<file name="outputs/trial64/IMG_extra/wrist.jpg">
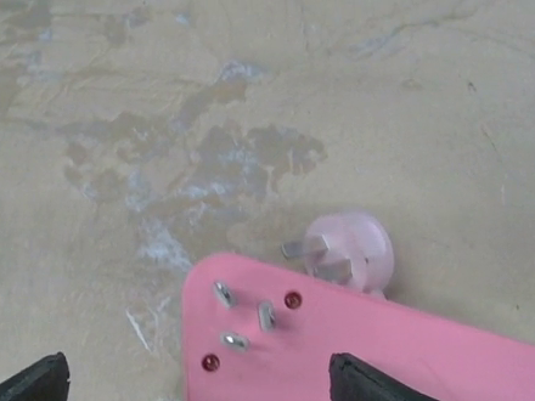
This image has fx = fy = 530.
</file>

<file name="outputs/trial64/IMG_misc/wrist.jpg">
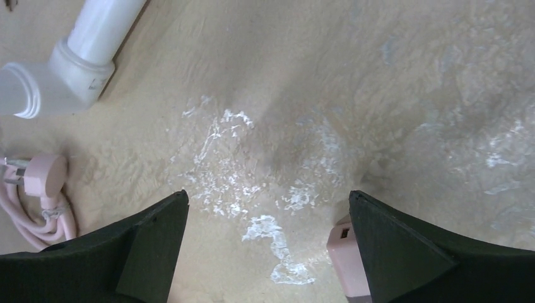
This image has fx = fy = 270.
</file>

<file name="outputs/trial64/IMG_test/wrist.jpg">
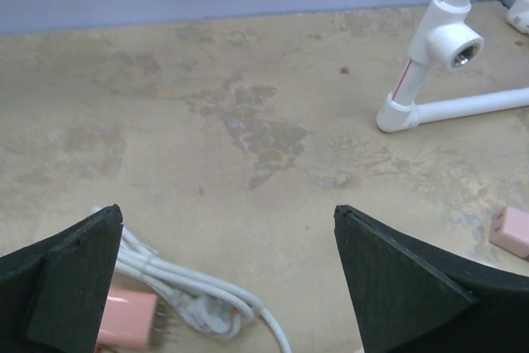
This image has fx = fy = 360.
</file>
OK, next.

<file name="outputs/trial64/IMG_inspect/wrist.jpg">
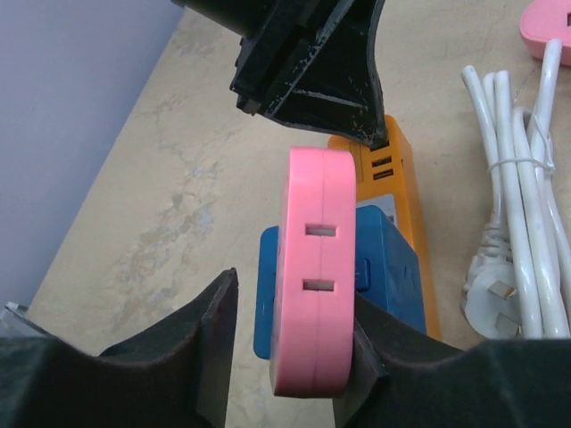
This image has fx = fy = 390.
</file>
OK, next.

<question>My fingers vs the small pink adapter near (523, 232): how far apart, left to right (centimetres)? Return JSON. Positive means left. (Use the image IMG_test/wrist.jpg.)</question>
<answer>{"left_cm": -29.3}</answer>
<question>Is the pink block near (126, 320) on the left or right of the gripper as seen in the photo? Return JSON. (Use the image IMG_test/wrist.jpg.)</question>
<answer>{"result": "left"}</answer>
